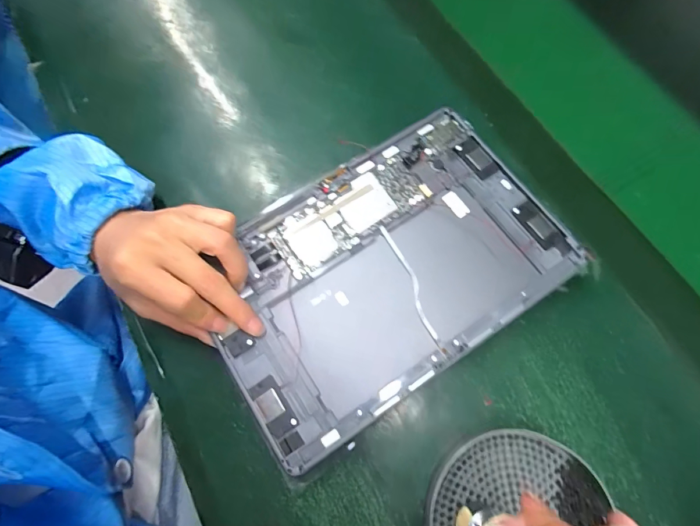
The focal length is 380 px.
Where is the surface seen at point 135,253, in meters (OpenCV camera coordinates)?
(-0.130, -0.005, 0.232)

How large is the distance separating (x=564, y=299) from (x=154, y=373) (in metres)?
0.318

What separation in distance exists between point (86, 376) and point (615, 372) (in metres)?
0.417

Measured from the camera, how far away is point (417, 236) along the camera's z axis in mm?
291

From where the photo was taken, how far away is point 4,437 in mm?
213

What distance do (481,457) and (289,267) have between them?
18.6 centimetres

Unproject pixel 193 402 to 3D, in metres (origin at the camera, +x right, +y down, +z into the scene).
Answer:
(-0.115, 0.103, 0.280)

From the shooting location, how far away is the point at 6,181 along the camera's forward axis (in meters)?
0.260

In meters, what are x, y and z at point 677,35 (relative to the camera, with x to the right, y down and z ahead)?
(0.408, -0.284, 0.475)

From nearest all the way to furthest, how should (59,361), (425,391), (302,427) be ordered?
1. (302,427)
2. (425,391)
3. (59,361)

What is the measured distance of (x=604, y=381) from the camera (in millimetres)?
278

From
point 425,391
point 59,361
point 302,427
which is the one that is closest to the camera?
point 302,427

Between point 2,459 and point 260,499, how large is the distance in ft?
0.490

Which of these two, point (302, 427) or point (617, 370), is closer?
point (302, 427)

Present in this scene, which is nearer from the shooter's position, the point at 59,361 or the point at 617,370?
the point at 617,370

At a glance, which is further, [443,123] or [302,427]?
[443,123]

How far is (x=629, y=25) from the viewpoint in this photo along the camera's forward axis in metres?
0.522

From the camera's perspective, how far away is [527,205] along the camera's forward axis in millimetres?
294

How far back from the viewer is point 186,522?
40.6 cm

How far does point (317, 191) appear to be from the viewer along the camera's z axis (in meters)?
0.301

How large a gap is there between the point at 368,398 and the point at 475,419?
0.082 metres

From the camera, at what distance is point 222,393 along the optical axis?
0.922 feet

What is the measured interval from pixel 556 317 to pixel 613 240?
0.081 m
